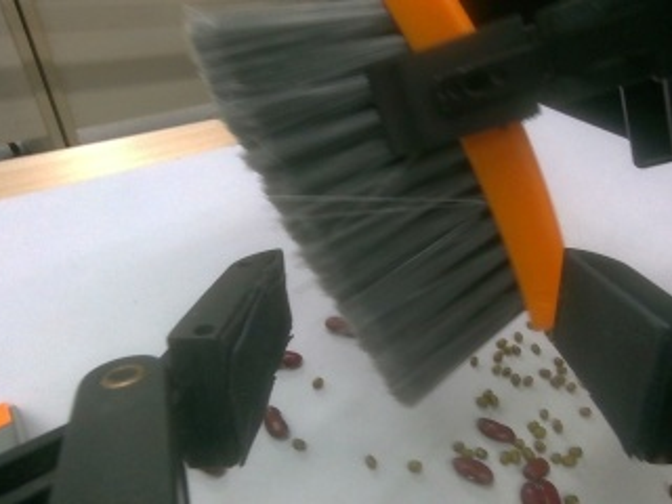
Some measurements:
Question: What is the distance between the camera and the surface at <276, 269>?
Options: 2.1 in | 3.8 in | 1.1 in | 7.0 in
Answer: 3.8 in

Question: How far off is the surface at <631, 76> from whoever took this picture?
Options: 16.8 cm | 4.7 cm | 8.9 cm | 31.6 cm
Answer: 8.9 cm

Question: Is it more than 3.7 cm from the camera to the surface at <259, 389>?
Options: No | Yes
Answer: Yes

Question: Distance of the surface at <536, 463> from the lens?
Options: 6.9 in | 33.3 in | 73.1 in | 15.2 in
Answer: 6.9 in

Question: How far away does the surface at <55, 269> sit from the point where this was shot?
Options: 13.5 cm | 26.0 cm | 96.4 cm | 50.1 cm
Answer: 26.0 cm

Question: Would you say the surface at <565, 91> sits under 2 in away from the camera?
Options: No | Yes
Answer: No

